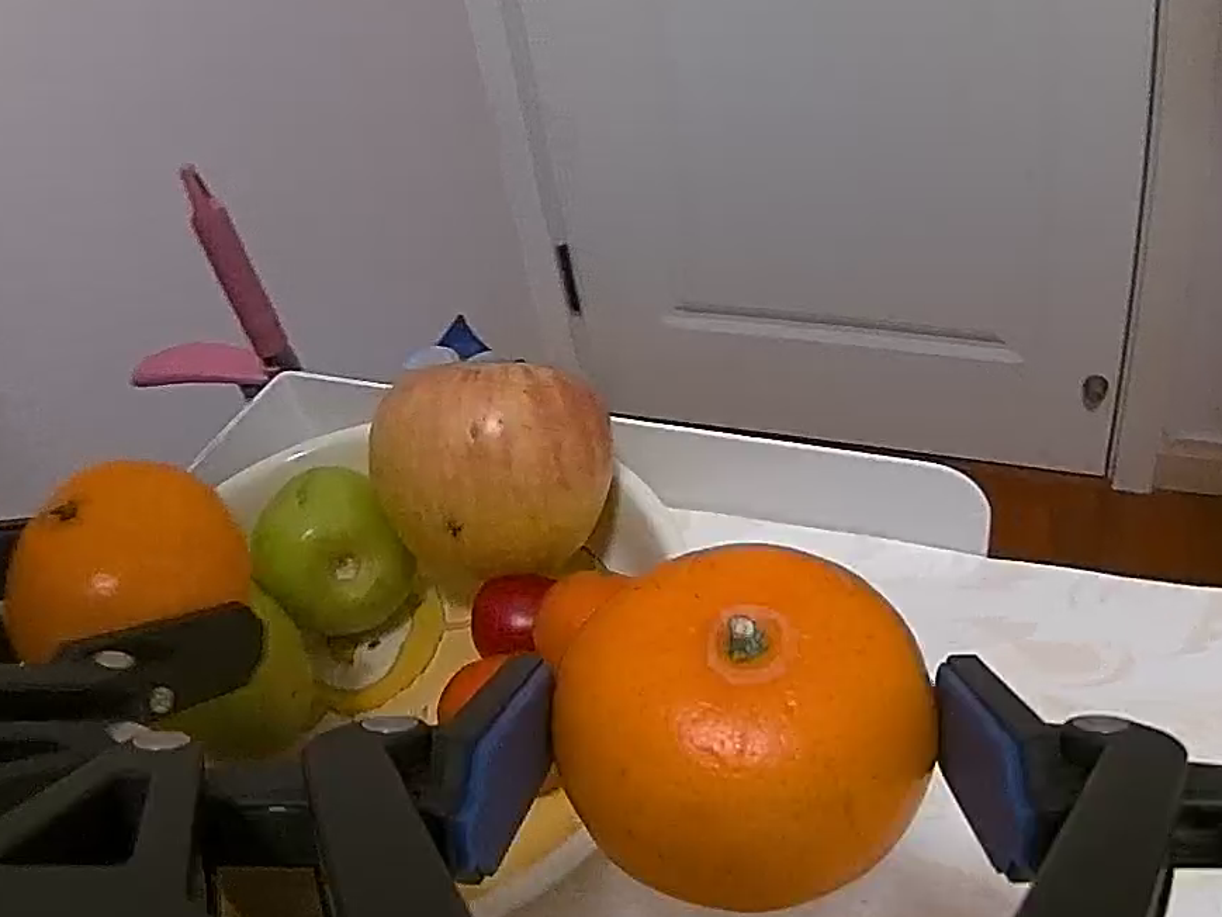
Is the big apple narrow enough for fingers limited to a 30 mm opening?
No

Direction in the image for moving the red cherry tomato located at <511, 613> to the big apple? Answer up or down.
up

